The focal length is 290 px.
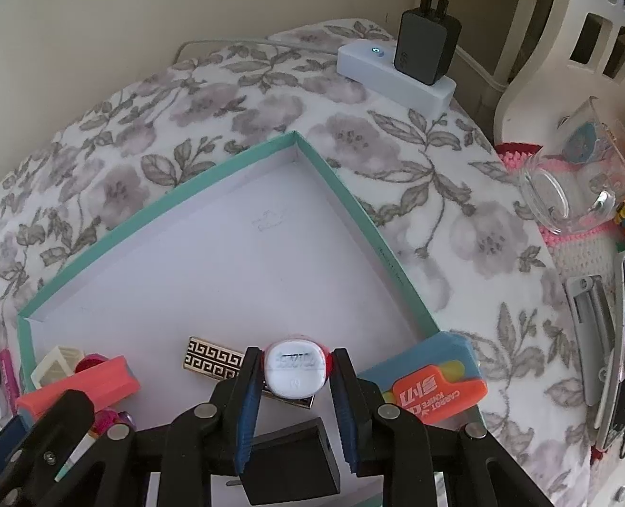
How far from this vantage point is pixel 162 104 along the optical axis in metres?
0.267

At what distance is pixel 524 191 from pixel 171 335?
30.6cm

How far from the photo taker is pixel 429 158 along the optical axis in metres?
0.219

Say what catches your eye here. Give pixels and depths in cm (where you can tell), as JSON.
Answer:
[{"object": "power strip", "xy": [393, 73], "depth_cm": 22.4}, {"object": "white basket", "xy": [598, 39]}, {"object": "glass mug", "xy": [583, 177]}, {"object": "black plug block", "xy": [291, 467], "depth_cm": 11.8}]

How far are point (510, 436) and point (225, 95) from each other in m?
0.384

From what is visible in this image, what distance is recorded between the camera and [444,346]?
122mm

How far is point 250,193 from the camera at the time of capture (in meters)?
0.209

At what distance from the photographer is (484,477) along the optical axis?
0.046 meters

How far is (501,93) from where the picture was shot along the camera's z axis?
25.3 centimetres

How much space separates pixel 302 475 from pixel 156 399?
11.0cm

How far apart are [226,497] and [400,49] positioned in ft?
1.192

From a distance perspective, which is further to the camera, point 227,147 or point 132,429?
point 227,147

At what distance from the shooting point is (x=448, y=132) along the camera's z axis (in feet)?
0.759

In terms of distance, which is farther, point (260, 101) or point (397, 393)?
point (260, 101)

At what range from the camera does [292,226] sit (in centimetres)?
19.8

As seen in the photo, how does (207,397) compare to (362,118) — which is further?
(362,118)

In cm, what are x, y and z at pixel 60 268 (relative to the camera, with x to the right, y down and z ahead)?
(-22.6, 0.7, 19.1)

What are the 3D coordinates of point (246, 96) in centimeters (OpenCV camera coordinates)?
(-6.2, -15.7, 25.6)
